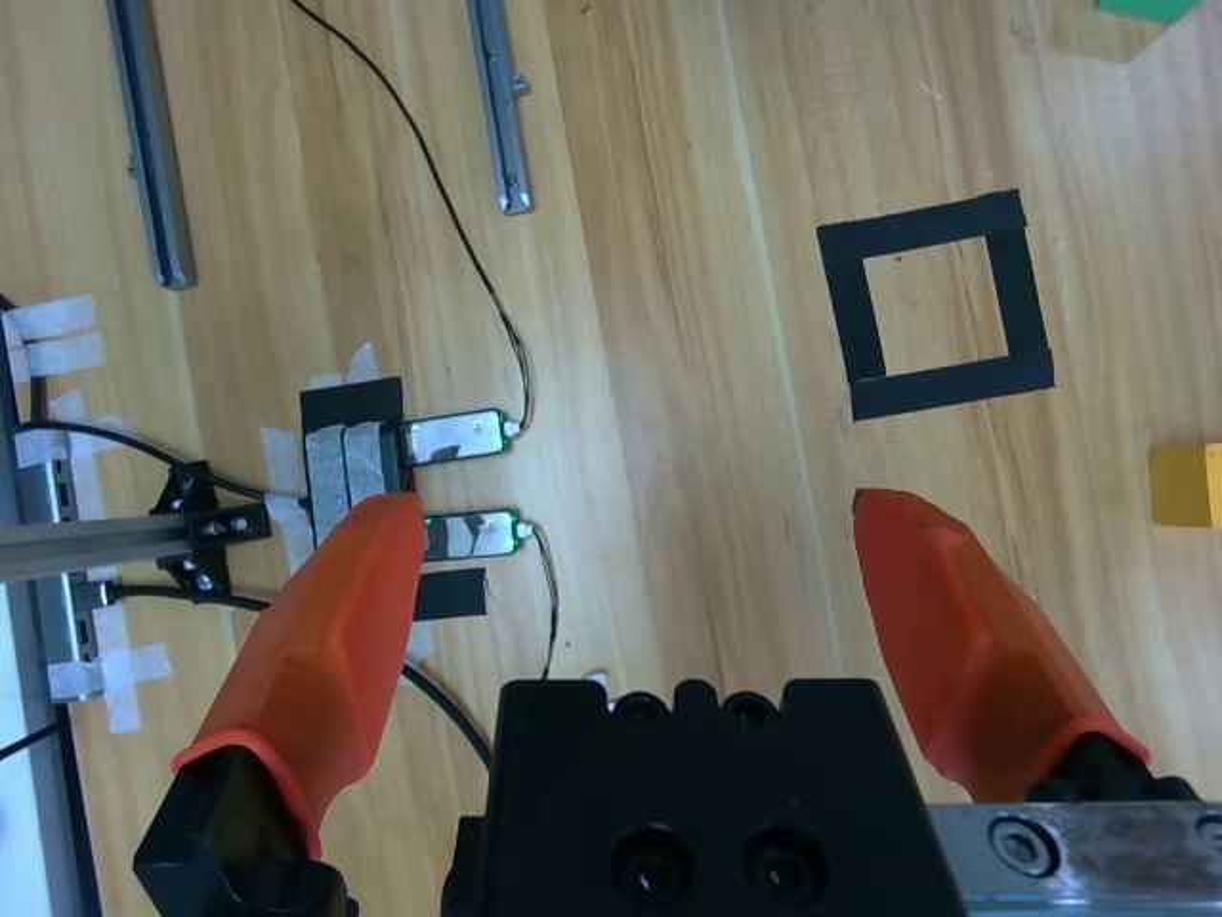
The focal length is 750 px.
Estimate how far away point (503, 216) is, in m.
0.393
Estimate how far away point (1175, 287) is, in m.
0.371
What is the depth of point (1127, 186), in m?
0.373
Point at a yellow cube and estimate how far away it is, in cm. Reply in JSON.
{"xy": [1186, 472], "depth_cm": 34.8}
